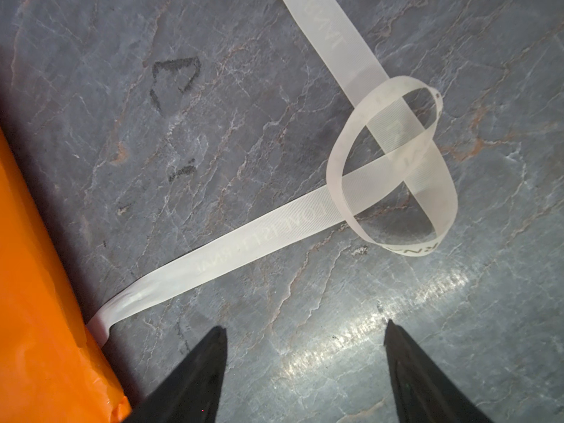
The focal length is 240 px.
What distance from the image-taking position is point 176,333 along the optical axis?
0.216 meters

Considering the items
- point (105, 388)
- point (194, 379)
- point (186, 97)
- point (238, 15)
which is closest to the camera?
point (194, 379)

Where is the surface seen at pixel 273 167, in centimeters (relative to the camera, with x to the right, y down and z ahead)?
(-0.5, -2.9, 16.7)

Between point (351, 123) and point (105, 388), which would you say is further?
point (105, 388)

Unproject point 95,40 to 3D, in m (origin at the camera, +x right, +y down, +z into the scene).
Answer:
(-0.147, -0.128, 0.202)

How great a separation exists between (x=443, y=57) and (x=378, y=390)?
206mm

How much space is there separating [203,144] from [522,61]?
202 millimetres

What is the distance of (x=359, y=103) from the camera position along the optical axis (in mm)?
142

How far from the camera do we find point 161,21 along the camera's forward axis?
0.592 ft

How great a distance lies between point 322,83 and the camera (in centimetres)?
14.8

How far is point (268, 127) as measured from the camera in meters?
0.164

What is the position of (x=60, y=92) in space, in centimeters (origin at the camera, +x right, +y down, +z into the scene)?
(-18.8, -9.6, 22.1)

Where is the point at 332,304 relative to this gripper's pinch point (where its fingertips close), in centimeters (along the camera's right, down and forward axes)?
(2.7, 1.3, 7.1)

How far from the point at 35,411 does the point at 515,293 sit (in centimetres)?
39.3

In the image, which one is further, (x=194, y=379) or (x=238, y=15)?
(x=238, y=15)

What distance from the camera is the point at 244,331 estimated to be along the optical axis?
194 millimetres

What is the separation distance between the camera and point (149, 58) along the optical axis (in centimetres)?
18.8

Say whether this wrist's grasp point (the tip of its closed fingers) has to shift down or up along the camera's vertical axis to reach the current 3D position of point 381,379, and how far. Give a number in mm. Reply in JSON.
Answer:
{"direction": "down", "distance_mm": 62}

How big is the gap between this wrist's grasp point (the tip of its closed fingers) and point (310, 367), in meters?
0.104

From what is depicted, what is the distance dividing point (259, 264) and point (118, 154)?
146 mm

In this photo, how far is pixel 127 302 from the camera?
23.0 cm

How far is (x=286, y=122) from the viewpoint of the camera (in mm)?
160

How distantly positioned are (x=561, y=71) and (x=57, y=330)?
1.252 feet

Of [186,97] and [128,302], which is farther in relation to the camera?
[128,302]

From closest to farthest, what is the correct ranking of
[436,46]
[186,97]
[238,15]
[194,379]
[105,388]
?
[194,379] → [436,46] → [238,15] → [186,97] → [105,388]

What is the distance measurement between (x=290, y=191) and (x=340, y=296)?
7.6 cm

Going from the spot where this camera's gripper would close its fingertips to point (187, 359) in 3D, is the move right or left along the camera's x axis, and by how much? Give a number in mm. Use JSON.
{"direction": "left", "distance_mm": 38}
